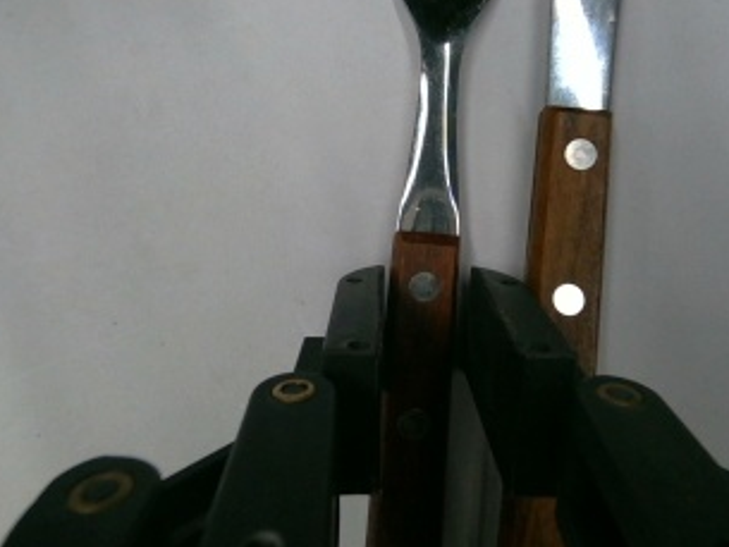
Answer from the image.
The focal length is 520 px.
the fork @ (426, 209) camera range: 107 millimetres
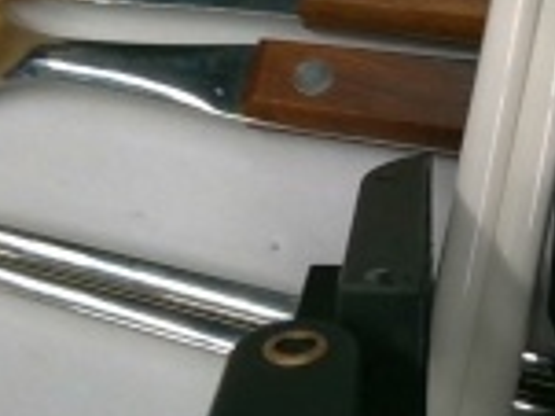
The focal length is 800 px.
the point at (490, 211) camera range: 84 millimetres
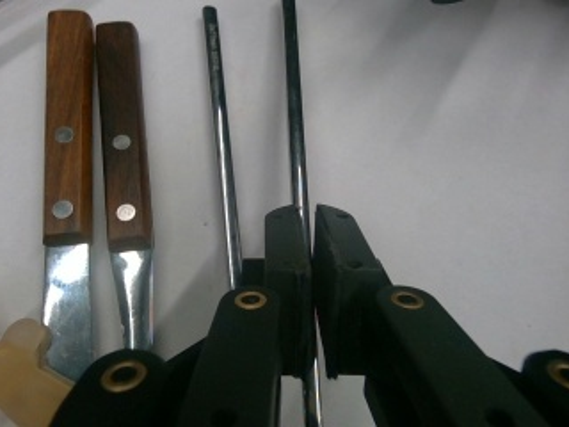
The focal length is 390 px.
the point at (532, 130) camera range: 172 millimetres
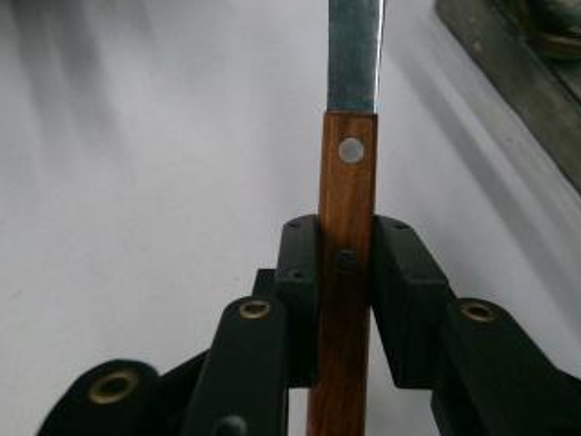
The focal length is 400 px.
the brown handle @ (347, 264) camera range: 89 millimetres
